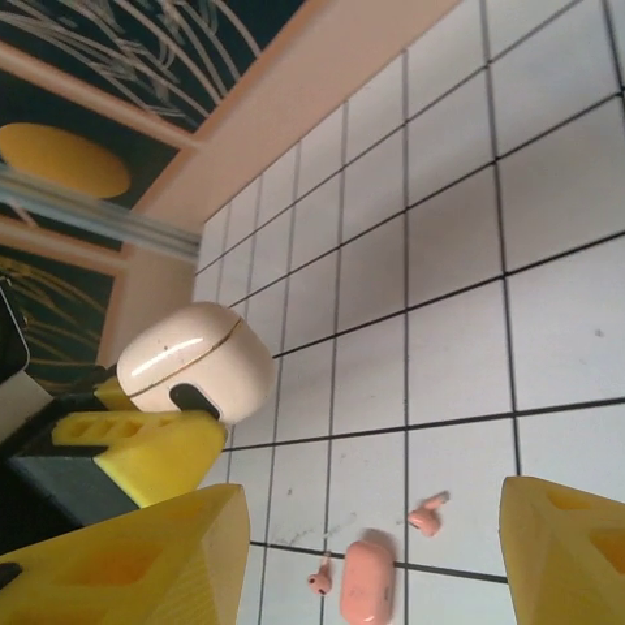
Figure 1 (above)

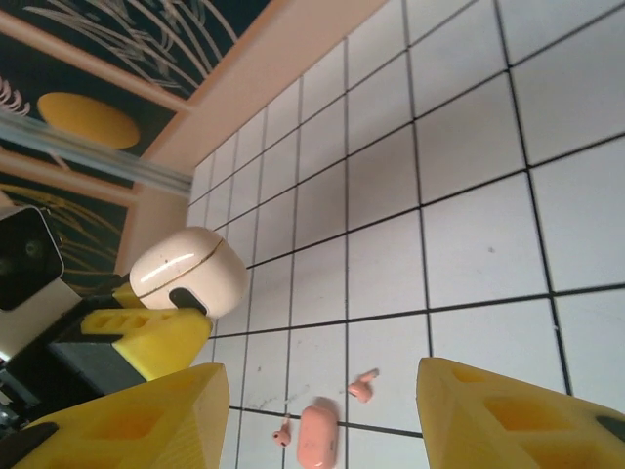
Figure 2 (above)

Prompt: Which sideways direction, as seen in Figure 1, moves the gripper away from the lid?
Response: right

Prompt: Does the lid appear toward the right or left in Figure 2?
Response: left

